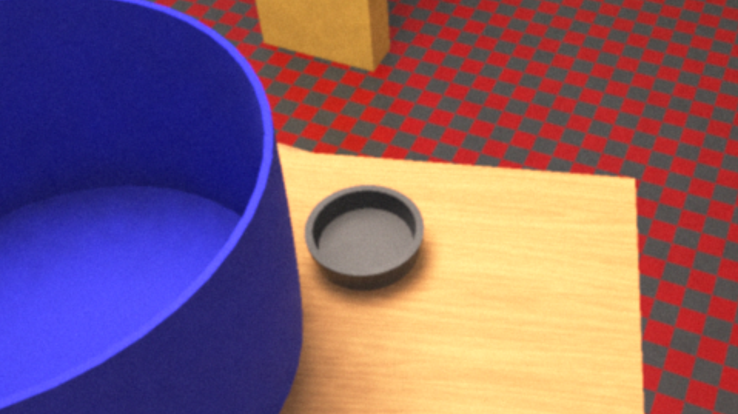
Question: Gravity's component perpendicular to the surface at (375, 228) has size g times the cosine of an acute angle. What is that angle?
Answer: Around 0°.

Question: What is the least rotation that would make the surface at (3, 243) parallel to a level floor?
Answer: Around 0°.

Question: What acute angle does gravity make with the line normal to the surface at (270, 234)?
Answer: Around 90°.

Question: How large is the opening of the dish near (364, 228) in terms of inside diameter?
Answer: Around 60 millimetres.

